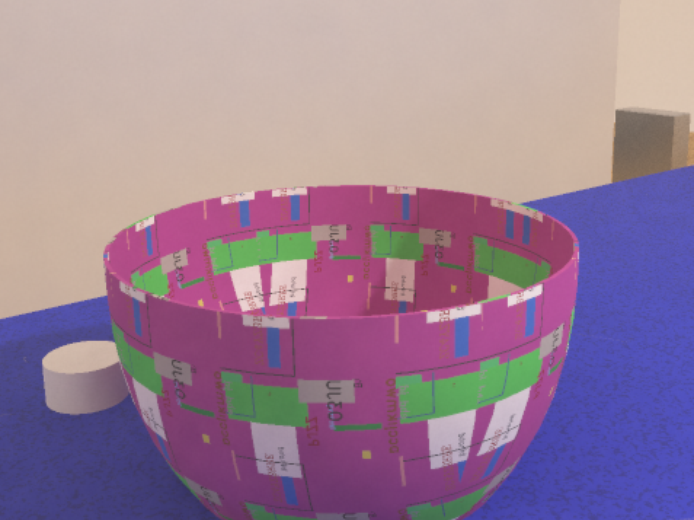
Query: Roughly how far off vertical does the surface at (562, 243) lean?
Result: 1°.
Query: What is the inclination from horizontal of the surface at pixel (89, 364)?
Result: 2°.
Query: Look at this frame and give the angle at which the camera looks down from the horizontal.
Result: 17°.
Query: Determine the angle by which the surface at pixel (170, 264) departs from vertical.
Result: 4°.
